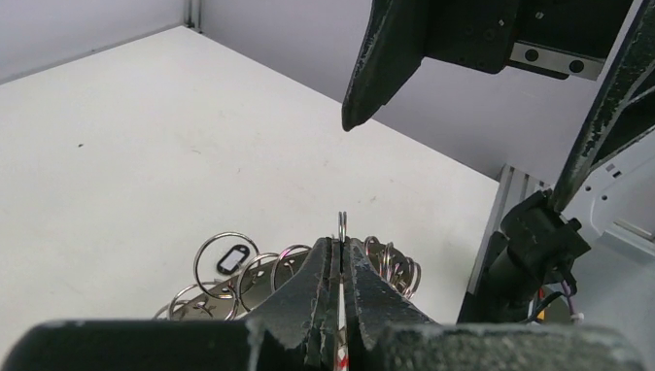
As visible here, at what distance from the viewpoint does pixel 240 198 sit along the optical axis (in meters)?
0.549

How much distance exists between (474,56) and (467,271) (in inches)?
16.09

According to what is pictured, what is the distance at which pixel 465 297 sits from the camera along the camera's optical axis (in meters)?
0.517

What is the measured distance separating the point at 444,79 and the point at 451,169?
0.169 meters

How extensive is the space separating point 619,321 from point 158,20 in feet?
3.081

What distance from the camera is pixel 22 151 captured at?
1.727ft

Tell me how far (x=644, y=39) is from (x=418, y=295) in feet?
1.375

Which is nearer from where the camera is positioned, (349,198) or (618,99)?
(618,99)

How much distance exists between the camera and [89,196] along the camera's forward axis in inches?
19.57

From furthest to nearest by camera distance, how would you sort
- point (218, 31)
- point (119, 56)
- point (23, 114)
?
point (218, 31) → point (119, 56) → point (23, 114)

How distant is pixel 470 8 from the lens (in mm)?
190

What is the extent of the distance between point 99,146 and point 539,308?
60.4cm

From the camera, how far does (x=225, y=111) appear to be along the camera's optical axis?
2.248ft

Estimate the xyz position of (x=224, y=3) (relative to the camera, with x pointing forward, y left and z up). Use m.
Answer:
(0.880, 0.211, 0.373)

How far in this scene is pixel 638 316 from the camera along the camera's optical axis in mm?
563

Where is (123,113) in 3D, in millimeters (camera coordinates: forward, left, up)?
(624, 294, 104)

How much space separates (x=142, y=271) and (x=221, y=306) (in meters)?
0.097

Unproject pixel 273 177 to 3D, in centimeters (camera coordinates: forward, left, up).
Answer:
(59.5, 7.5, 1.1)

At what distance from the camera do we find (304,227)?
53.6 cm

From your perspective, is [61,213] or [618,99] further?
[61,213]

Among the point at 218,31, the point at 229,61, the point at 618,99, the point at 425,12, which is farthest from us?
the point at 218,31

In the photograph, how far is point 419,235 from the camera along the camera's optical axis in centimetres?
57.7
